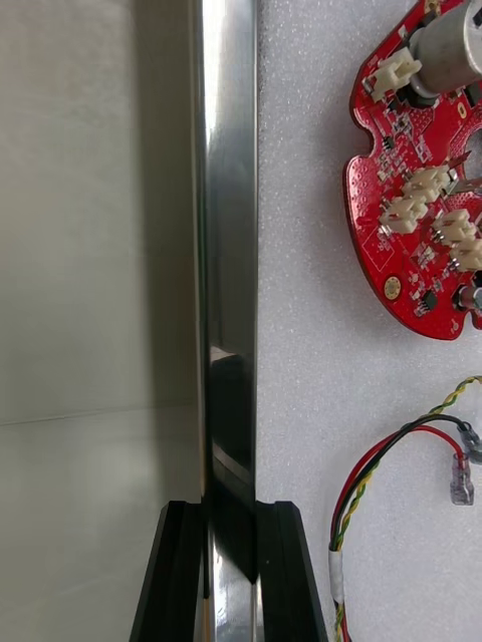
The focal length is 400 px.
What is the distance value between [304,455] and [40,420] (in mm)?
103

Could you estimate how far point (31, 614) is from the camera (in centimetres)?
13.5

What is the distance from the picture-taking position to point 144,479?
0.457 feet

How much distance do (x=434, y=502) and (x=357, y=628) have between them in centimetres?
7.7

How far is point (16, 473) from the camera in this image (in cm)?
12.3

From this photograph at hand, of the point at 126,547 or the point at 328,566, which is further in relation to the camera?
the point at 328,566

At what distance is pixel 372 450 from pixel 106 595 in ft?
0.399

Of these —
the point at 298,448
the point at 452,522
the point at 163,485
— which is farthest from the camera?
the point at 452,522

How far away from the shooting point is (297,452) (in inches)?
6.45

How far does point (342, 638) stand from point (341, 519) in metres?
0.071

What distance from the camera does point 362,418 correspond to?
0.173m

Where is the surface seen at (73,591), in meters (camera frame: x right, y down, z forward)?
(-0.056, 0.096, 0.139)

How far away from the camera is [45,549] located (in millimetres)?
132

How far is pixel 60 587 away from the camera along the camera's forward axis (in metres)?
0.137

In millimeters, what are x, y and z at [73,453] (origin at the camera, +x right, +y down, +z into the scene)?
(-52, 43, 128)

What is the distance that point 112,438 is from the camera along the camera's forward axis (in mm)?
132

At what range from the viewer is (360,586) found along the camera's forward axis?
0.635 ft

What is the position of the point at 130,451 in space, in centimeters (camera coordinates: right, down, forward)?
(-3.5, 4.5, 13.5)

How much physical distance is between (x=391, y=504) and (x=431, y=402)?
5.2 centimetres

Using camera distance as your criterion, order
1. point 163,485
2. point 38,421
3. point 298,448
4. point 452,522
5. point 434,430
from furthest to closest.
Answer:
point 452,522, point 434,430, point 298,448, point 163,485, point 38,421

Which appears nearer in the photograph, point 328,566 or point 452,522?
point 328,566

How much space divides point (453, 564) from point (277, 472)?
0.453 feet

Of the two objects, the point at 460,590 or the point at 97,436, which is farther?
the point at 460,590
